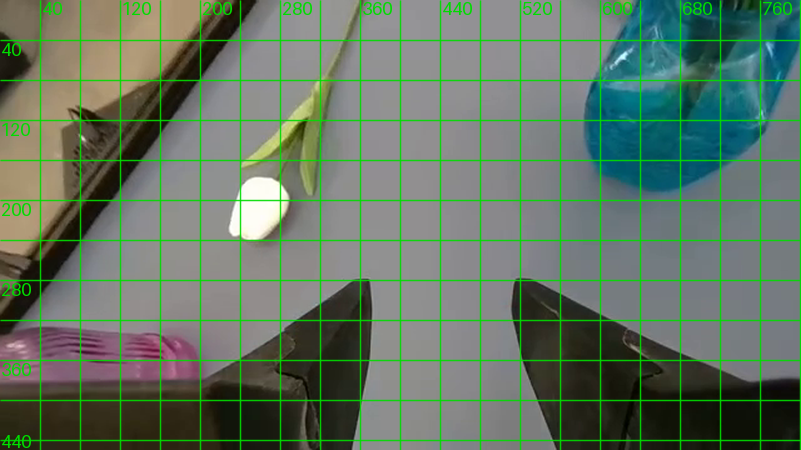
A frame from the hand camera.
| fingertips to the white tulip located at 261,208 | 20.7 centimetres |
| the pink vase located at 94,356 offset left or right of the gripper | 18.3 centimetres left |
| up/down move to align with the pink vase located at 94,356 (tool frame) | 8.8 centimetres down |
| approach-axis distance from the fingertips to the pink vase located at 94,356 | 8.8 centimetres |
